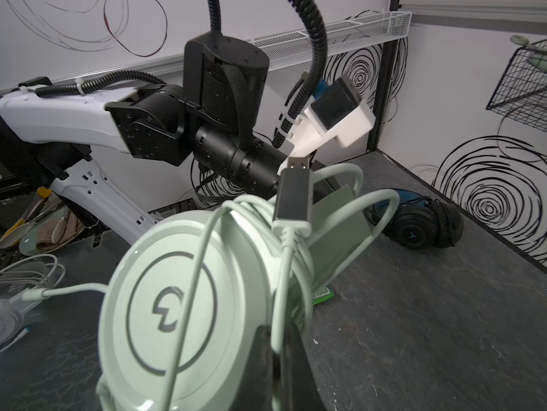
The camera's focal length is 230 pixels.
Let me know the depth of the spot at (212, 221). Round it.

It's roughly 12 cm from the lens.

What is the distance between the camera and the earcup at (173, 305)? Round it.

Approximately 12 cm.

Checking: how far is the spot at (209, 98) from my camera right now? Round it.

About 21 cm.

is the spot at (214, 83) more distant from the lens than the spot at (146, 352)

yes

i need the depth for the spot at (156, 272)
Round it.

13 cm or so.

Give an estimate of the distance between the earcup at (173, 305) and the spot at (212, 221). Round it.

My estimate is 5 cm.

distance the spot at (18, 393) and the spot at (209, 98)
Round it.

It comes to 64 cm.

